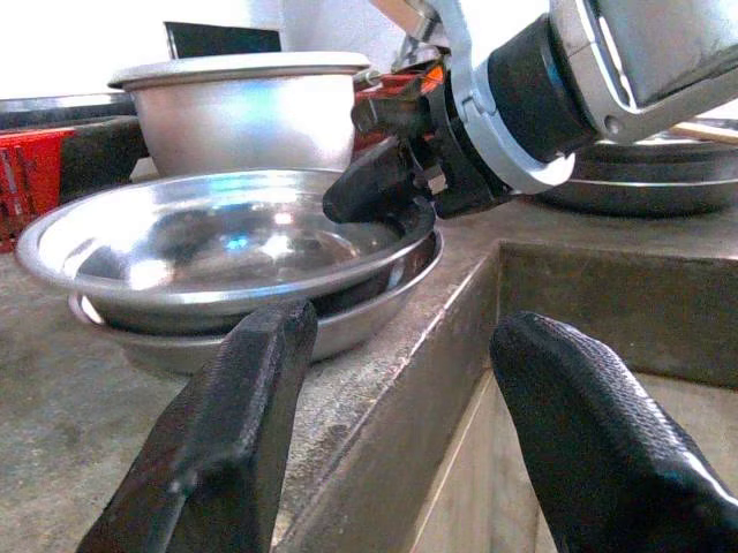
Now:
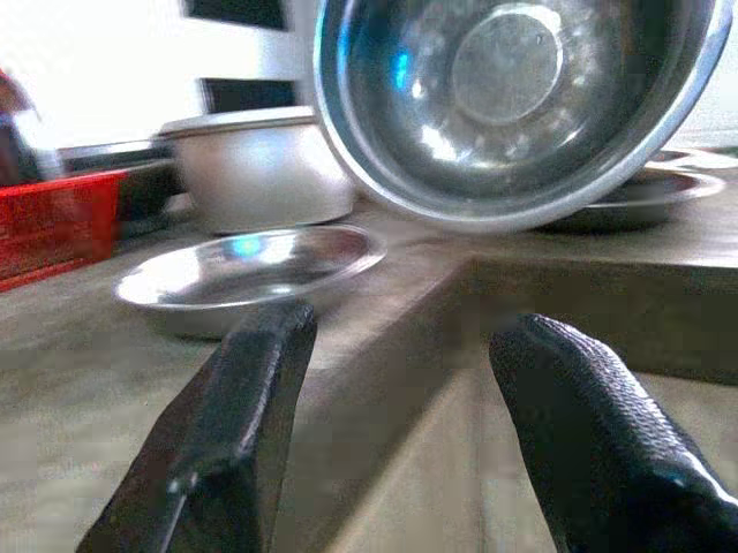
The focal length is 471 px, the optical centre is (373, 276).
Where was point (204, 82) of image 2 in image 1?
[167, 27]
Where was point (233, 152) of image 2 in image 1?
[207, 107]
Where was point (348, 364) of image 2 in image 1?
[383, 412]
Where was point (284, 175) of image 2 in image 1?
[269, 138]
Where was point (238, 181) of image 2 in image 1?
[213, 144]
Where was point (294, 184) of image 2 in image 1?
[281, 149]
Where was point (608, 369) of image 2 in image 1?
on the gripper
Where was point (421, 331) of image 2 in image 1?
[456, 343]
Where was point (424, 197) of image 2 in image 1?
moved
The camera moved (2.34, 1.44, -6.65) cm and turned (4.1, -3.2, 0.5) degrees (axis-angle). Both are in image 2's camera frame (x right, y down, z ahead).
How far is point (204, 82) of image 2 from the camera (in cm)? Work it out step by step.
Same point in image 1: (167, 27)
Lens distortion: small
Corrected for the turn = (167, 27) rotated by (-4.1, 3.2, -0.5) degrees = (202, 75)
Shift in y = 75 - 82 = -7 px, too small to triangulate
Depth by eye: about 81.1 cm
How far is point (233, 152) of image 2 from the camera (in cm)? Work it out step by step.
Same point in image 1: (207, 107)
Lens distortion: small
Corrected for the turn = (207, 107) rotated by (-4.1, 3.2, -0.5) degrees = (238, 148)
Shift in x = 238 - 233 = 5 px, too small to triangulate
Depth by eye: about 44.5 cm
